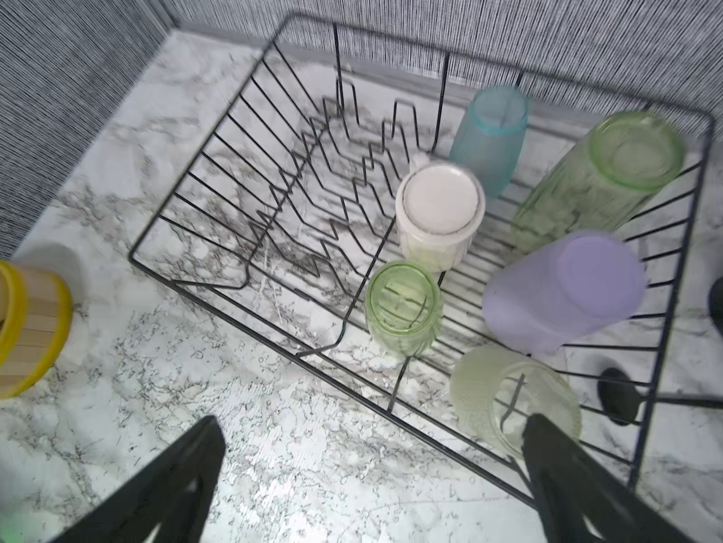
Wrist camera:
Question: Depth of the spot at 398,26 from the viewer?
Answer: 438mm.

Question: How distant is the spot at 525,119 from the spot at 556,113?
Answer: 203mm.

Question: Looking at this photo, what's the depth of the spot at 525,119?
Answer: 275mm.

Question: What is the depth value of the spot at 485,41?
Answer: 402mm.

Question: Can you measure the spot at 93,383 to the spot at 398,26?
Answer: 618mm.

